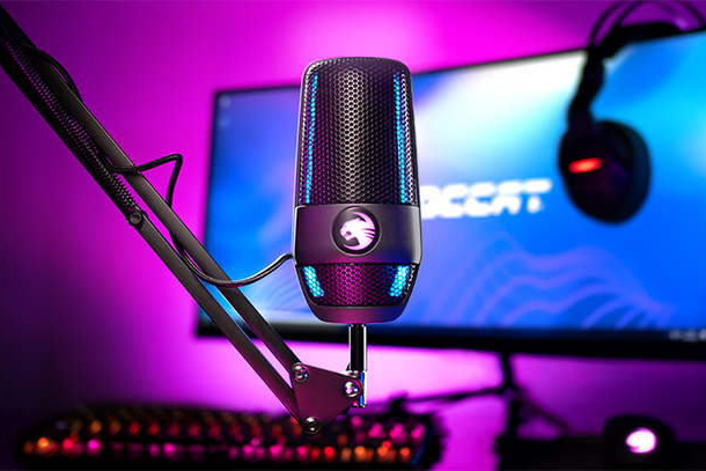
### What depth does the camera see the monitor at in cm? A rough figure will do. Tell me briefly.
91 cm or so.

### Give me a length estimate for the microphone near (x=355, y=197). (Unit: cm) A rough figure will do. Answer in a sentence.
It's 20 cm long.

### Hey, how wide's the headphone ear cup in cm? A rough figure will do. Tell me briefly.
Just about 8 cm.

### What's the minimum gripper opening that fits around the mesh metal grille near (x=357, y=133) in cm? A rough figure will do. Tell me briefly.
7 cm, roughly.

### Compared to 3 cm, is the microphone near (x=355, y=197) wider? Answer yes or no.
Yes.

